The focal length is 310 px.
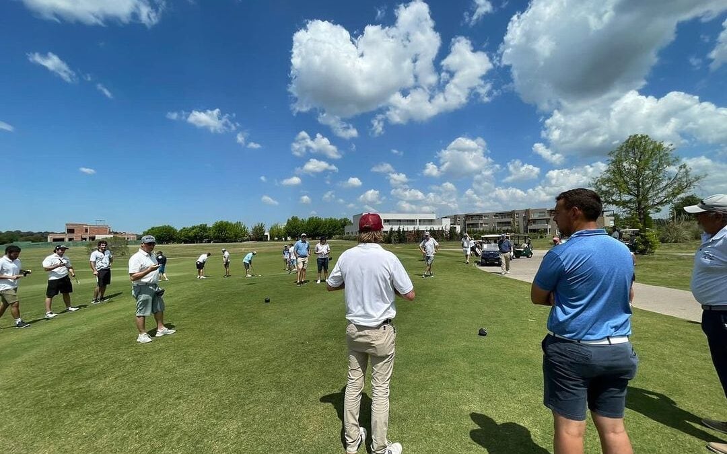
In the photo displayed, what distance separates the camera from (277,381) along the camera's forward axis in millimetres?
4988

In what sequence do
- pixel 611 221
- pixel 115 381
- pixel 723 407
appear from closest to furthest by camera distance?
pixel 723 407
pixel 115 381
pixel 611 221

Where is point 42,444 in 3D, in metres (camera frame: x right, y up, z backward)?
(-3.72, -2.52, -3.60)

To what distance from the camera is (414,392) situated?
4.53 meters

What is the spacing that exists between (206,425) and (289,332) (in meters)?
3.73

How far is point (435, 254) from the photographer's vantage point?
36500mm

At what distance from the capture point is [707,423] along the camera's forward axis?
3727 millimetres

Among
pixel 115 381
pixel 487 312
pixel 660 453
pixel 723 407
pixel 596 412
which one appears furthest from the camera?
pixel 487 312

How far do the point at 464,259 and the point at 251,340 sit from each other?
83.5 feet

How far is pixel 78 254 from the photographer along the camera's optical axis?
5778 centimetres

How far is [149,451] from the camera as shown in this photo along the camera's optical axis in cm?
347

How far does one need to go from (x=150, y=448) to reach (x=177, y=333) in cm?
485

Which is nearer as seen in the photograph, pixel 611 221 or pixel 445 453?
pixel 445 453

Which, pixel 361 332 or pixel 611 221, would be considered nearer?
pixel 361 332

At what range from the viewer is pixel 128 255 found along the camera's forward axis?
174 ft

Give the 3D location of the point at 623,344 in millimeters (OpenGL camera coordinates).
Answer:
(1992, -902, -2377)

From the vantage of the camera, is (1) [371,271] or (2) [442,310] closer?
(1) [371,271]

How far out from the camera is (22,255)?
176 ft

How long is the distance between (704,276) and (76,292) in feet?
72.8

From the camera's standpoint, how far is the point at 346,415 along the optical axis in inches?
130

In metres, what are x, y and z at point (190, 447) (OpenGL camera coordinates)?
(-1.96, -2.49, -3.51)

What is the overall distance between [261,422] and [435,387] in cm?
250

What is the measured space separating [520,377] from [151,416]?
5.38 meters
